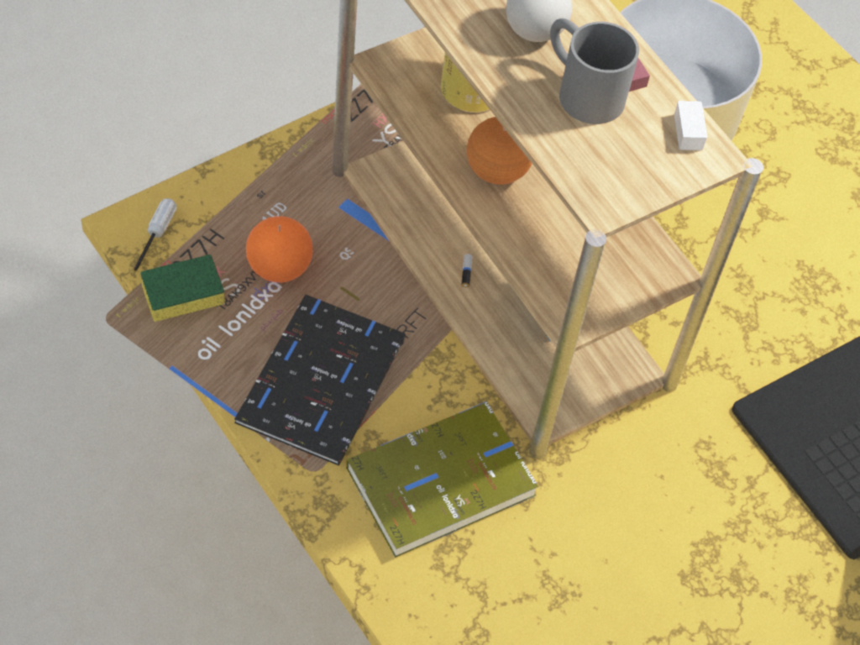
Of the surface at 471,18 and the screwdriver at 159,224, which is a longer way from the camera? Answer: screwdriver at 159,224
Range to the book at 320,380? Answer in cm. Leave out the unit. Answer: 189
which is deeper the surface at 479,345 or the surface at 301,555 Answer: surface at 301,555
